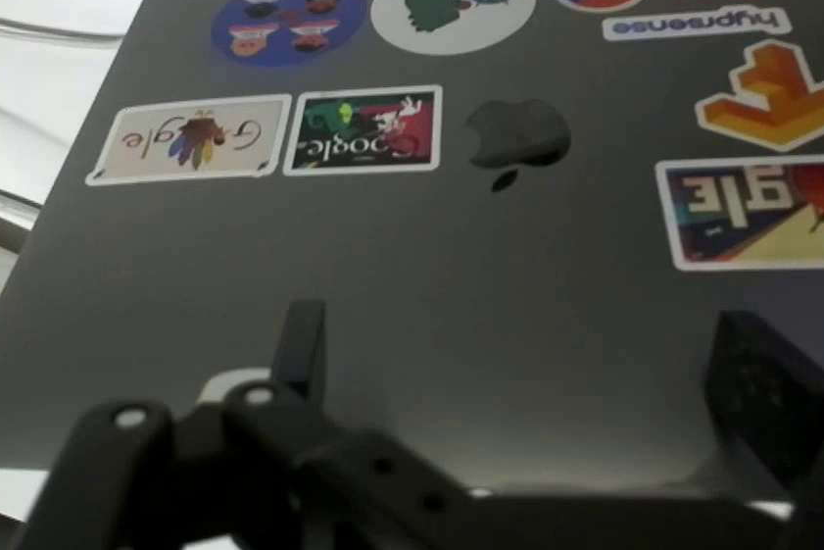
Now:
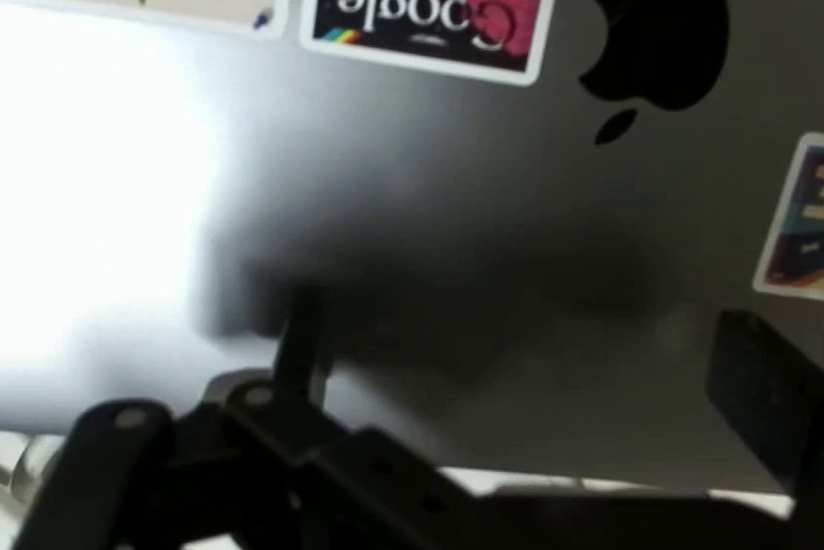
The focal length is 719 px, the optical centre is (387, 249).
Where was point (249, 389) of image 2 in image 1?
on the gripper
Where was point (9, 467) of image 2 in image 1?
hidden
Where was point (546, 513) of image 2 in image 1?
on the gripper
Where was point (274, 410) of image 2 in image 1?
on the gripper
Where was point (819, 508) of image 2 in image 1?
on the gripper
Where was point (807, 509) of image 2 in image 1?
on the gripper
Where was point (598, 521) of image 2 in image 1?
on the gripper
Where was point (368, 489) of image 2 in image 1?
on the gripper
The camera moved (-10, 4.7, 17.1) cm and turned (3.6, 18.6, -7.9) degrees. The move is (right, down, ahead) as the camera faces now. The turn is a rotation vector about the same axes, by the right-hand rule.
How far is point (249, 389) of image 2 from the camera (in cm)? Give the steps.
Same point in image 1: it moves with the camera, so can't triangulate
Estimated depth ≈ 11.5 cm
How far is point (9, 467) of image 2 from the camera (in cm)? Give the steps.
Same point in image 1: hidden, so can't triangulate
Estimated depth ≈ 25.4 cm
